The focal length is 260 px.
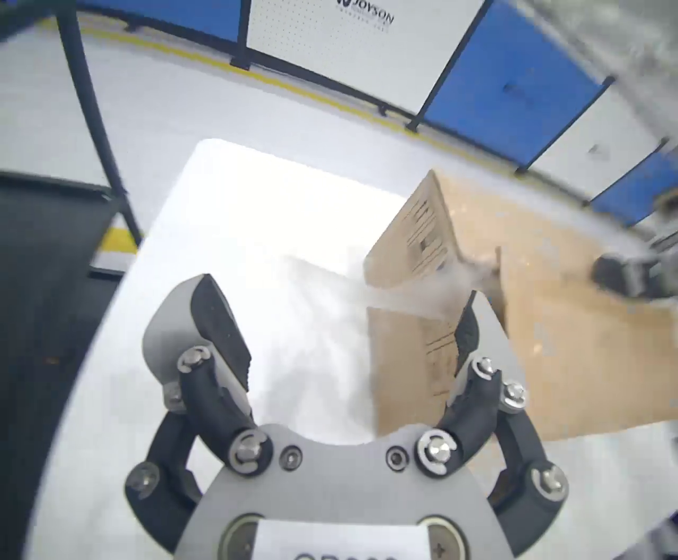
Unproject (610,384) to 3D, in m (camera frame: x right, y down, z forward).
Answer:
(0.198, 0.077, 0.170)

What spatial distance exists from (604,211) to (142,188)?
16.077ft

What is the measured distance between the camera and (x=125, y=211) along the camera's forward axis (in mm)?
527

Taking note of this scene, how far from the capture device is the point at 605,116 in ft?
7.04

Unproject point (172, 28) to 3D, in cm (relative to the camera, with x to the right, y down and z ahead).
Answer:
(-112.4, -165.1, 150.7)

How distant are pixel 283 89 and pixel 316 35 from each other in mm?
418

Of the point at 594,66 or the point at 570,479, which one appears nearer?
the point at 570,479

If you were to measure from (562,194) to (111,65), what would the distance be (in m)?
4.30

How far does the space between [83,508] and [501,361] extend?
0.29 metres

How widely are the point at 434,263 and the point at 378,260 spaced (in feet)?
0.38

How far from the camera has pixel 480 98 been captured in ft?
6.84

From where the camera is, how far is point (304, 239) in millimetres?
365

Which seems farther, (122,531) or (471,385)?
(122,531)

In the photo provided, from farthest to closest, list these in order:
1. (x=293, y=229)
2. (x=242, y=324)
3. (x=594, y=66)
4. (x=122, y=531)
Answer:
(x=594, y=66) → (x=293, y=229) → (x=242, y=324) → (x=122, y=531)

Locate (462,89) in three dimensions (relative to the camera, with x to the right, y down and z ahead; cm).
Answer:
(98.9, -159.1, 202.4)

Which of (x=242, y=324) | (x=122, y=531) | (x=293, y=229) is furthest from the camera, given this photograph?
(x=293, y=229)

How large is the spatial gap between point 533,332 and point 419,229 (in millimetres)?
136

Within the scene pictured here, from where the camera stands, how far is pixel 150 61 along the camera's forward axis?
1391mm

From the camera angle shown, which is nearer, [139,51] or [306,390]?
[306,390]

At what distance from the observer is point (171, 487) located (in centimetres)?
6.3

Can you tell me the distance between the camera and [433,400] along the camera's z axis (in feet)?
0.63

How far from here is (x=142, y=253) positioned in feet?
0.87

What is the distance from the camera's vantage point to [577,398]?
0.510 ft
